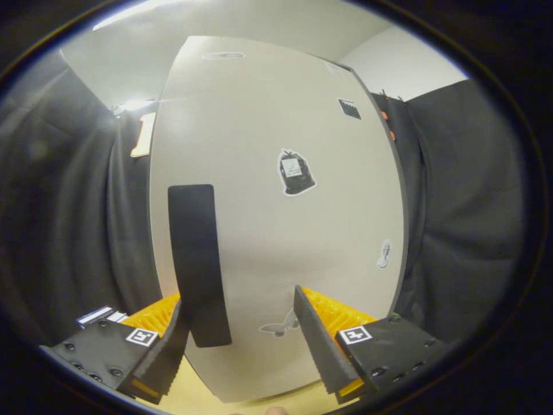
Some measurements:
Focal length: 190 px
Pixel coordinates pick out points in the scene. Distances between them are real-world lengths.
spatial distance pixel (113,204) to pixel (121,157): 25.9 centimetres
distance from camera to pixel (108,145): 58.7 centimetres
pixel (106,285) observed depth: 45.8 centimetres
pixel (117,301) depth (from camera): 47.4 centimetres
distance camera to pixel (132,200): 60.3 centimetres
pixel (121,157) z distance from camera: 61.6 centimetres
